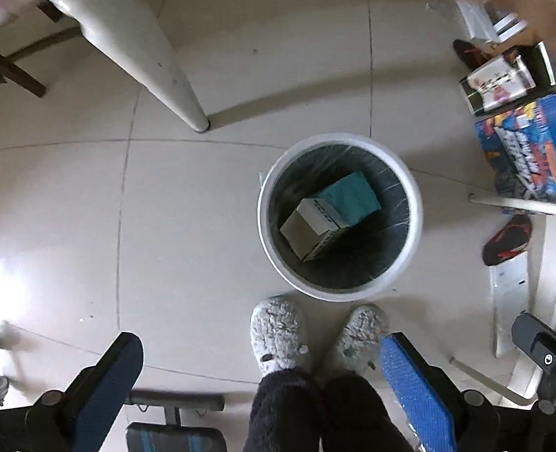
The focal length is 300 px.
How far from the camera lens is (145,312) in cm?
70.4

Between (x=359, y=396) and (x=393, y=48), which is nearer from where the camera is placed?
(x=359, y=396)

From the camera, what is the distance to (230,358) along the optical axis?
2.335 ft

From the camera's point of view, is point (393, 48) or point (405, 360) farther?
point (393, 48)

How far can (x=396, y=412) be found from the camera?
0.734 meters

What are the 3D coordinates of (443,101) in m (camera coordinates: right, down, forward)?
(0.483, -0.371, 0.723)

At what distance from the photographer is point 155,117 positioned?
2.291ft

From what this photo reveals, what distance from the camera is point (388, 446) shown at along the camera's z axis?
0.377 meters

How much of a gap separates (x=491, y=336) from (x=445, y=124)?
67.6cm

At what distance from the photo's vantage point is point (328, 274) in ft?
1.667

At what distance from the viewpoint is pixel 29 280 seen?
27.13 inches

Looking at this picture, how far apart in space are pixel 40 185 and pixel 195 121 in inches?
21.47

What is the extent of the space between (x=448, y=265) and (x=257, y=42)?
798 millimetres

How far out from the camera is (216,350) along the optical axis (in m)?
0.710

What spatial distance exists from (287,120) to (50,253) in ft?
2.510

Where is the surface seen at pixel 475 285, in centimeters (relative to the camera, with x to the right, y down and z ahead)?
(59.4, 16.2, 73.9)

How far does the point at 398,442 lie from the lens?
38.8cm

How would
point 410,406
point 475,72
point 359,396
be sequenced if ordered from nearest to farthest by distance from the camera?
point 410,406, point 359,396, point 475,72

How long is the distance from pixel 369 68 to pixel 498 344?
0.946 metres

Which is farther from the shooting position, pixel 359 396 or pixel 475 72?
pixel 475 72

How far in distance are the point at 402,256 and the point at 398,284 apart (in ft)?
1.086

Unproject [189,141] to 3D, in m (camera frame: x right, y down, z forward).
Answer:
(-0.218, -0.213, 0.702)

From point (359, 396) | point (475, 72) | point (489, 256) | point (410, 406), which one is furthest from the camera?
point (489, 256)
